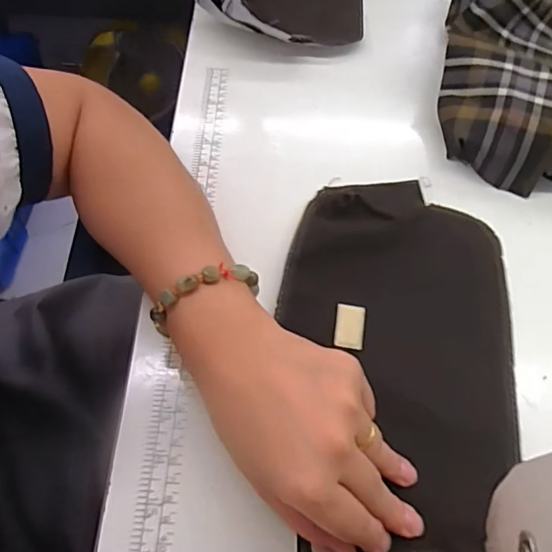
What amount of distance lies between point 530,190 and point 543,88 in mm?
83

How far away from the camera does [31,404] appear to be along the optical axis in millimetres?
436

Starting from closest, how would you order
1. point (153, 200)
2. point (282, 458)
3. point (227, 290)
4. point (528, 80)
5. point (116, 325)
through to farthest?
1. point (282, 458)
2. point (227, 290)
3. point (153, 200)
4. point (528, 80)
5. point (116, 325)

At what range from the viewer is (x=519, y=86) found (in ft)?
1.314

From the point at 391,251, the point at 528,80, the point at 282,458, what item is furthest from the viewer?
the point at 528,80

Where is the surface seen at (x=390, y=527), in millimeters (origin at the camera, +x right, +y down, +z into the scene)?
(61, 135, 290)

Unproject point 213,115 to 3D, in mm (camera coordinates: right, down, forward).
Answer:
(-58, -149, 436)

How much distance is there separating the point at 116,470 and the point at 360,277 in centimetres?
20.2

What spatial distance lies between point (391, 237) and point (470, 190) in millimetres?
103

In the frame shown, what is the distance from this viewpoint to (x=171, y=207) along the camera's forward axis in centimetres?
33.0

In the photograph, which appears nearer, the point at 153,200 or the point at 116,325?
the point at 153,200

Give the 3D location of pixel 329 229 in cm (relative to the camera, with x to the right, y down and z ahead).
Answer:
(4.0, -3.7, 37.7)

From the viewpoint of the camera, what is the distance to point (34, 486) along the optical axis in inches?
17.44

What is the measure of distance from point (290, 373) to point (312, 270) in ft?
0.378

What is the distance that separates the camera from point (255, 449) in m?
0.256

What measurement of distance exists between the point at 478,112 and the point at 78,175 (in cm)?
31.9

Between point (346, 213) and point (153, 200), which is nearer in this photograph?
point (153, 200)

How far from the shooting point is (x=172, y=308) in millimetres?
290

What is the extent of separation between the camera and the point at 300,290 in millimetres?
358

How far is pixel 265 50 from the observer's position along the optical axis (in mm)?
474

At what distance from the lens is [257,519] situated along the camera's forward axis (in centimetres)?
29.9

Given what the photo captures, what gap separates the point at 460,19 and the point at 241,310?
1.258 ft

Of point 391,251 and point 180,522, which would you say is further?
point 391,251
